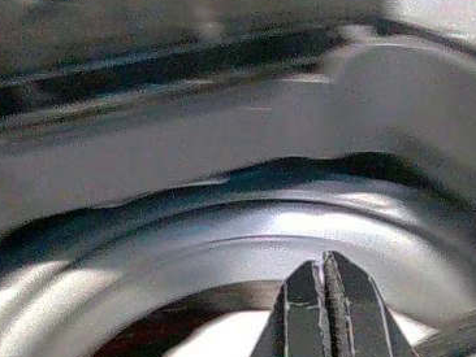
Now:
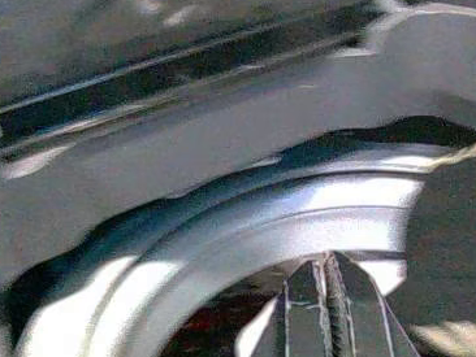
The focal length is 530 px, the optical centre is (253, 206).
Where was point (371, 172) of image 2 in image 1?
[330, 204]
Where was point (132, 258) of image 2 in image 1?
[57, 266]
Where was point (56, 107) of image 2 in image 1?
out of view
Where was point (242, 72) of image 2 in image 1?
[188, 85]
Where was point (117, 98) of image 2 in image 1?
[51, 99]
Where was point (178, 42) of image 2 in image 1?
[122, 48]
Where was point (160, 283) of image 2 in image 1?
[89, 293]
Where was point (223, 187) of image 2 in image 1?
[166, 202]
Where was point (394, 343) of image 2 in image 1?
on the gripper
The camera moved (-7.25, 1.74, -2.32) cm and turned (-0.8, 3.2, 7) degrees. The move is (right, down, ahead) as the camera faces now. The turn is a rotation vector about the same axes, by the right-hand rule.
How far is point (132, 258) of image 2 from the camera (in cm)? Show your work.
Same point in image 1: (57, 266)
Lens distortion: small
With the camera's turn undone = (57, 266) rotated by (0.8, -3.2, -7) degrees = (32, 286)
Parallax in x = 32 - 132 = -100 px
Pixels from centre = 32 - 253 = -221 px
Depth = (focal length * move right - pixels from centre * move ahead) / parallax = (530 * (-7.25) - (-221) * (-2.32)) / (-100) = (-3842.5 - 512.72) / (-100) = -4355.22 / (-100) = 43.6 cm
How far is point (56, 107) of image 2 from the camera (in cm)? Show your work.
Same point in image 1: out of view, so can't triangulate
Depth ≈ 37.5 cm
